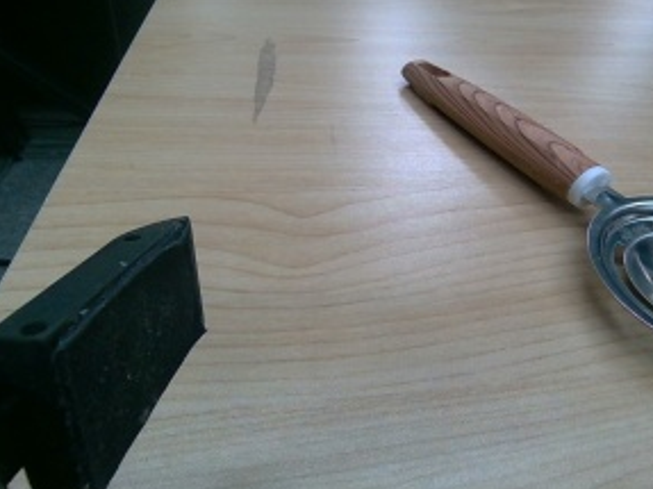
breadth of the handle - 0.02 metres
distance camera to the handle - 0.20 metres
distance the handle at column 519, row 139 to the metal scoop at column 640, row 230 - 0.06 metres
depth at the metal scoop at column 640, row 230 - 0.17 metres
